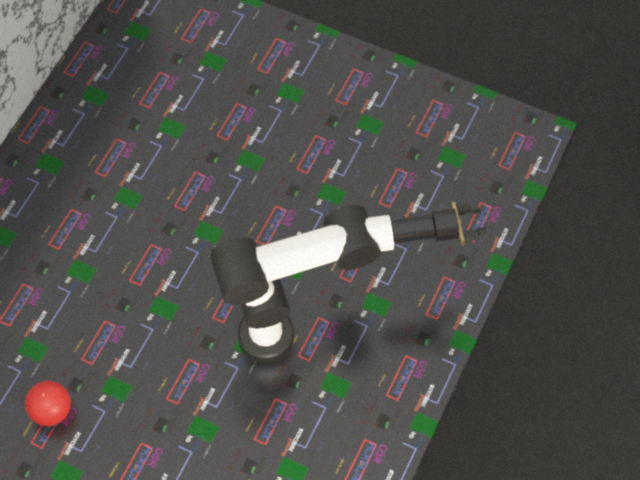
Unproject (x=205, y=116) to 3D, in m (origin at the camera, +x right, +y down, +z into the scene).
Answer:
(-0.237, -0.256, 2.795)

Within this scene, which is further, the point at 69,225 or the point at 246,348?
the point at 69,225

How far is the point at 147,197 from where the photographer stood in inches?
106.60

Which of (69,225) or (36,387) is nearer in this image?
(36,387)

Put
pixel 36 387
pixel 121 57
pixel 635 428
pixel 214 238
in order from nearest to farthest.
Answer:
pixel 36 387, pixel 214 238, pixel 121 57, pixel 635 428

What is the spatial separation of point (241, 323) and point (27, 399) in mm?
415

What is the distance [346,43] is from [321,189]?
361mm

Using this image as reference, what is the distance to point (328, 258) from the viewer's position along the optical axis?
234.6cm

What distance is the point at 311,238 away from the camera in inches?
91.75

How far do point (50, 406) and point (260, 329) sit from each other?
1.319 ft

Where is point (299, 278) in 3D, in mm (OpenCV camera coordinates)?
(-40, 75, 2621)

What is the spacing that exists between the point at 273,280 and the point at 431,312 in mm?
368

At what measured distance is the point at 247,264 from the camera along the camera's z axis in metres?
2.25

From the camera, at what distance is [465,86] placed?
2823 millimetres

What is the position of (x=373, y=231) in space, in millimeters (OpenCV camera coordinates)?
(94, -15, 2367)

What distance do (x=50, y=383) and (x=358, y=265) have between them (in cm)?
60.2

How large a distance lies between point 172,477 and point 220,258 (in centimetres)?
44.7

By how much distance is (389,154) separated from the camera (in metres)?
2.75

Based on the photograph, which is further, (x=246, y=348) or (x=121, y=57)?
(x=121, y=57)

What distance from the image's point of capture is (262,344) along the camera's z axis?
2514 millimetres

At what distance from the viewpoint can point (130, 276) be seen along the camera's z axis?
2627mm

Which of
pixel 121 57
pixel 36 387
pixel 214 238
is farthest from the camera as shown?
pixel 121 57

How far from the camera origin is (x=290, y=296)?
8.543 ft
